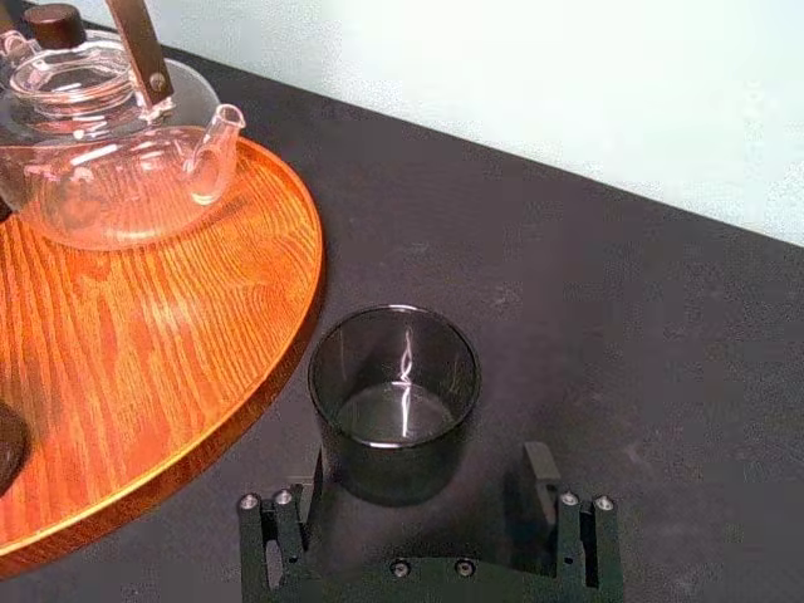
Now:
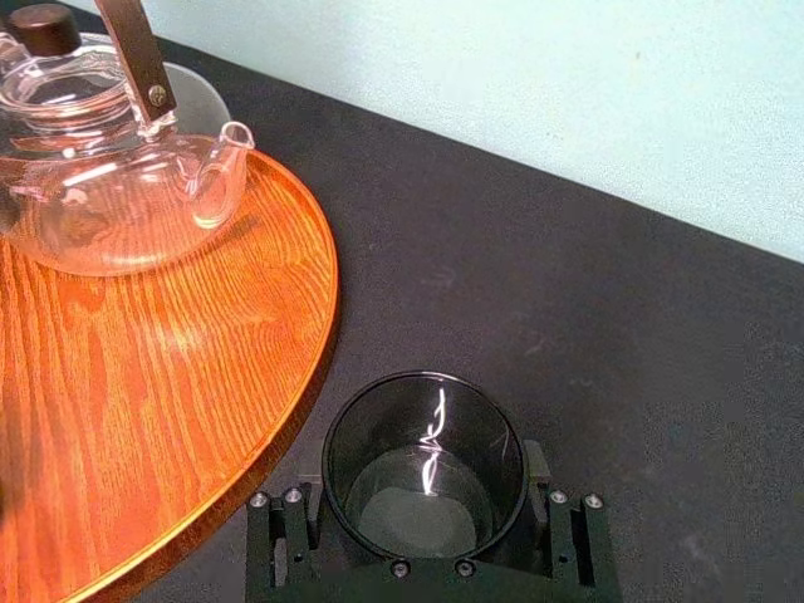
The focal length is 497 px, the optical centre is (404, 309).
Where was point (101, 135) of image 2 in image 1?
[105, 119]
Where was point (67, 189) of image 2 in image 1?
[75, 167]
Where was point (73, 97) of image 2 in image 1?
[79, 85]
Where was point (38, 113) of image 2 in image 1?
[47, 99]
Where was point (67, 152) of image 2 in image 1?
[76, 134]
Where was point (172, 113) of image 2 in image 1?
[170, 99]
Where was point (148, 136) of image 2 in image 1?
[149, 119]
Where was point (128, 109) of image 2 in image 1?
[131, 96]
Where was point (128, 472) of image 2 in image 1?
[140, 411]
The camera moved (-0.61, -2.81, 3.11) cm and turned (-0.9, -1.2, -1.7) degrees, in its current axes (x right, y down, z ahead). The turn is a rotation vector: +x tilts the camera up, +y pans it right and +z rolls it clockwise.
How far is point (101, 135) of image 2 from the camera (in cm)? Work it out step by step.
Match in image 1: (105, 119)
Lens distortion: small
With the camera's turn undone = (105, 119) rotated by (0.9, 1.2, 1.7) degrees = (123, 104)
Parallax in y = 104 - 135 = -31 px
Pixels from centre = 104 - 309 = -205 px
Depth = (focal length * move down - pixels from centre * move ahead) / parallax = (497 * (-2.81) - (-205) * 3.11) / (-31) = (-1396.57 - (-637.55)) / (-31) = -759.02 / (-31) = 24.5 cm
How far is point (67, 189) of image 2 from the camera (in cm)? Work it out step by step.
Match in image 1: (75, 167)
Lens distortion: small
With the camera's turn undone = (75, 167) rotated by (0.9, 1.2, 1.7) degrees = (93, 151)
Parallax in y = 151 - 189 = -38 px
Pixels from centre = 151 - 309 = -158 px
Depth = (focal length * move down - pixels from centre * move ahead) / parallax = (497 * (-2.81) - (-158) * 3.11) / (-38) = (-1396.57 - (-491.38)) / (-38) = -905.19 / (-38) = 23.8 cm
